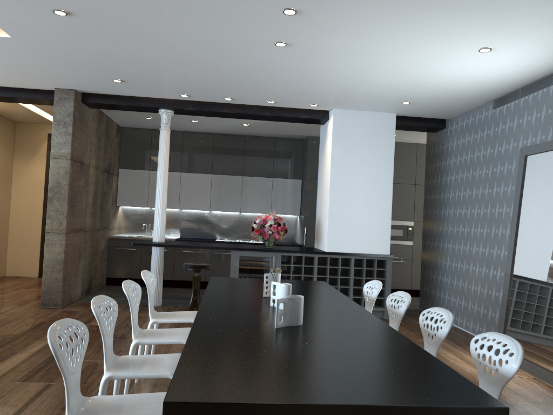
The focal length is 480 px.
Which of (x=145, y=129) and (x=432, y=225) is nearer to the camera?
(x=432, y=225)

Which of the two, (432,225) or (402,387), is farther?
(432,225)

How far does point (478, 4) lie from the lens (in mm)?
3493

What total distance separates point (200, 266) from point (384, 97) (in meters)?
3.29

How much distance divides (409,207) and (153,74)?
5.65 m

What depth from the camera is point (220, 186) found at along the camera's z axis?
939 centimetres

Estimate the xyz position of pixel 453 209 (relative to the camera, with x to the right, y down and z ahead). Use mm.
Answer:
(2566, 27, 6927)

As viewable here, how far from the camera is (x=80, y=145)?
6.93m

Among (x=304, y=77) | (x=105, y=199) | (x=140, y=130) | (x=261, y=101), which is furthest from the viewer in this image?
(x=140, y=130)

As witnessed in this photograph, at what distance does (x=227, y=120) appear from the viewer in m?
8.15

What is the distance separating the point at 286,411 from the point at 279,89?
4.93m

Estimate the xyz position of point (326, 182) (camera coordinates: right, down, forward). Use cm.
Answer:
(74, -37, 710)

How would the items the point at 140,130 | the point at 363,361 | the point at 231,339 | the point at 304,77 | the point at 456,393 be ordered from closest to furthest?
the point at 456,393 < the point at 363,361 < the point at 231,339 < the point at 304,77 < the point at 140,130

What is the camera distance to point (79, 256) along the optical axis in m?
7.14

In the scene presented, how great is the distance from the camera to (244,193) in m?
9.43

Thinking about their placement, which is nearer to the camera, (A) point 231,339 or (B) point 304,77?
(A) point 231,339

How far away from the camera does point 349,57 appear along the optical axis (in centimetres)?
474

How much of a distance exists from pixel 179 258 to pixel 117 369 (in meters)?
6.17

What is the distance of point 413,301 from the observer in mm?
8790

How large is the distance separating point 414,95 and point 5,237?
7839 millimetres

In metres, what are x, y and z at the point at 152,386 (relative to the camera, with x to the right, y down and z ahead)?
(-0.97, 1.40, 3.74)

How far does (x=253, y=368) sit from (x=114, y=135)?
7698 mm

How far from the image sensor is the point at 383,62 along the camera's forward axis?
15.9 ft
